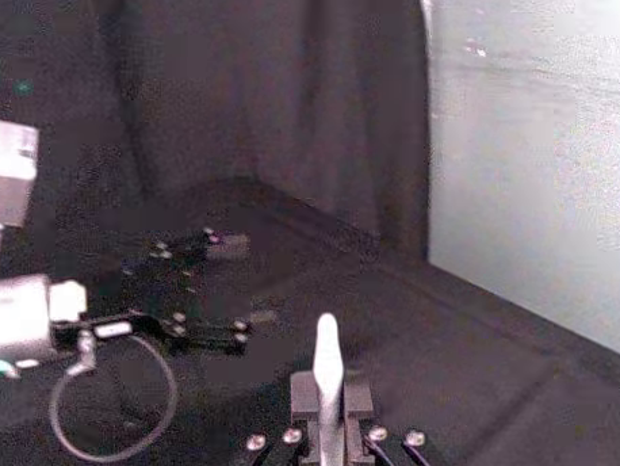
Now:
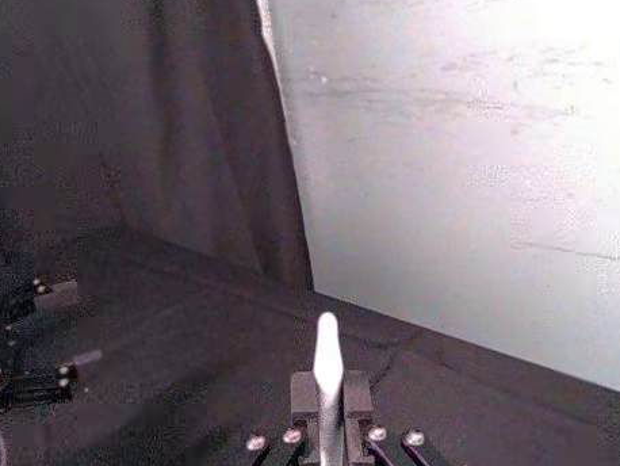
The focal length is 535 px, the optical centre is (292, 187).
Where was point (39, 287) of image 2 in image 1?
[212, 238]
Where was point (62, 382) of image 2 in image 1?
[240, 337]
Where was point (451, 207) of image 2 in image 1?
[606, 209]
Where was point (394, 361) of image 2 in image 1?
[556, 369]
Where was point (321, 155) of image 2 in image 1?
[463, 132]
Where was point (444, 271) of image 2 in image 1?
[582, 273]
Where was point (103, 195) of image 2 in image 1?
[239, 145]
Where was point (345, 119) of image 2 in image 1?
[499, 99]
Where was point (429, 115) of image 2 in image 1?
[601, 107]
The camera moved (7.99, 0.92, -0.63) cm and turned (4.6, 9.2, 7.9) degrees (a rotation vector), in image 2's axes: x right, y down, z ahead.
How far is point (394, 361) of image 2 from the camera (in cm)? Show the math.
In image 1: (556, 369)
Lens distortion: small
Without the rotation = (556, 369) rotated by (-4.6, -9.2, -7.9) degrees = (486, 373)
Shift in x = 486 - 394 = 92 px
Pixels from centre = 486 - 292 = 194 px
Depth = (focal length * move right - pixels from centre * move ahead) / shift = (535 * 7.99 - 194 * (-0.63)) / 92 = (4274.65 - (-122.22)) / 92 = 4396.87 / 92 = 47.8 cm
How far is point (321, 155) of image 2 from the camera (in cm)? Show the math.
In image 1: (463, 132)
Lens distortion: small
Without the rotation = (463, 132) rotated by (-4.6, -9.2, -7.9) degrees = (366, 160)
Shift in x = 366 - 321 = 45 px
Pixels from centre = 366 - 292 = 74 px
Depth = (focal length * move right - pixels from centre * move ahead) / shift = (535 * 7.99 - 74 * (-0.63)) / 45 = (4274.65 - (-46.62)) / 45 = 4321.27 / 45 = 96.0 cm
